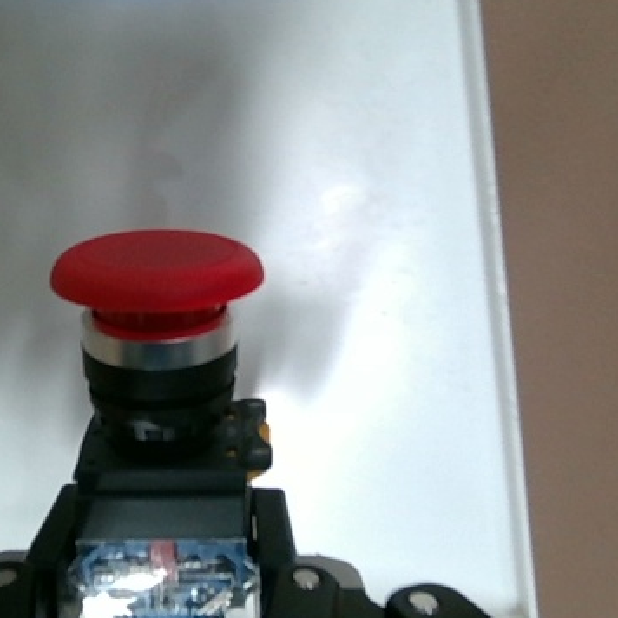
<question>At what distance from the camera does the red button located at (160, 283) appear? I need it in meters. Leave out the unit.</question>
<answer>0.120</answer>
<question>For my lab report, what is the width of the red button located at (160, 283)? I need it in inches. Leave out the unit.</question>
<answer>1.5</answer>
